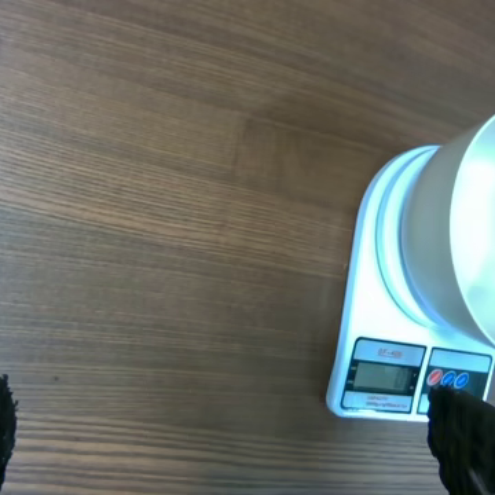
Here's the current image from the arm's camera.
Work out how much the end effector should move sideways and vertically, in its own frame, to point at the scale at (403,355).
right 0.131 m and down 0.149 m
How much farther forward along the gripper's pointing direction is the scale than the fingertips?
0.197 m
